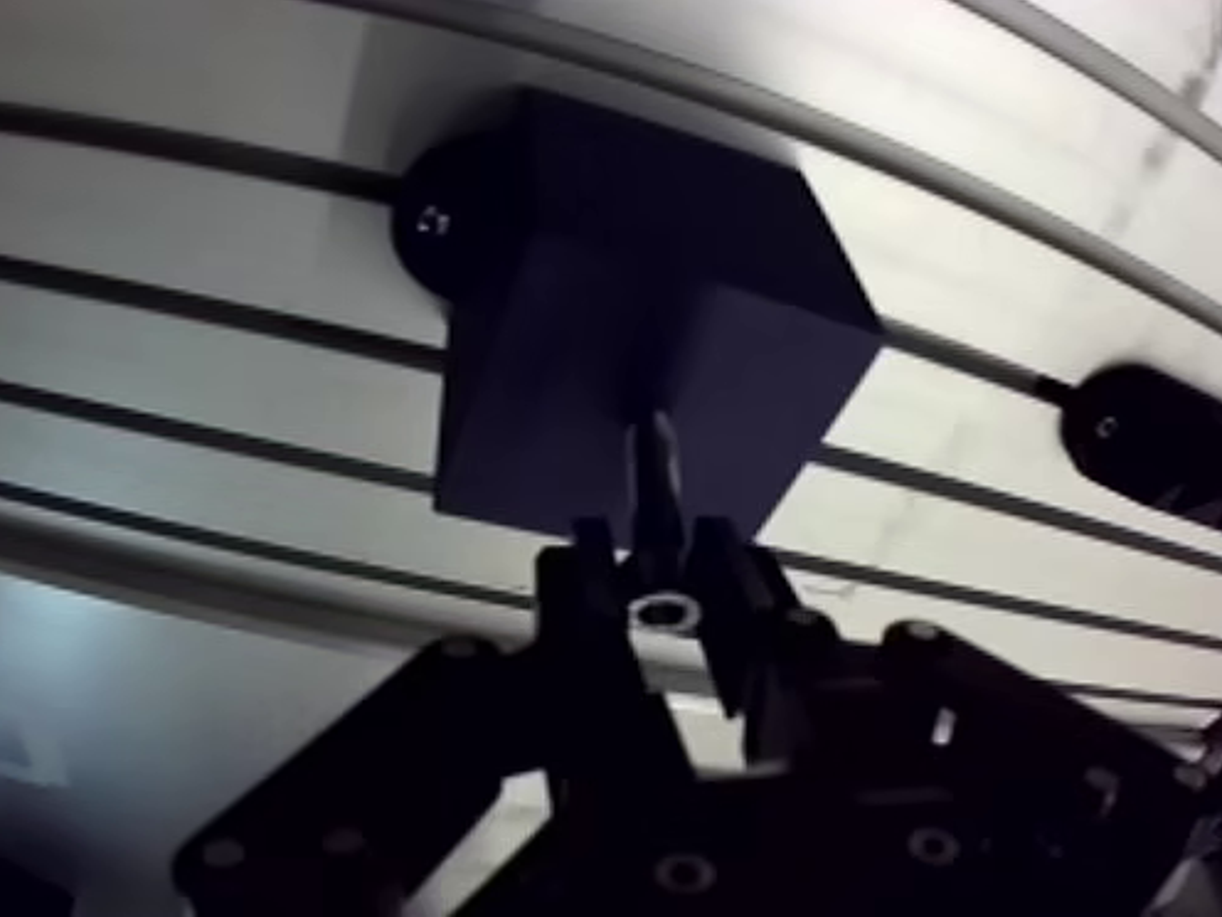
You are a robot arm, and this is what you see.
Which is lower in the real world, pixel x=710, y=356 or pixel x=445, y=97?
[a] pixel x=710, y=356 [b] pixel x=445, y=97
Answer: b
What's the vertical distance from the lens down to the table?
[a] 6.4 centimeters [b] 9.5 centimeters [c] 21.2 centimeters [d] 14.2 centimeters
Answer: c
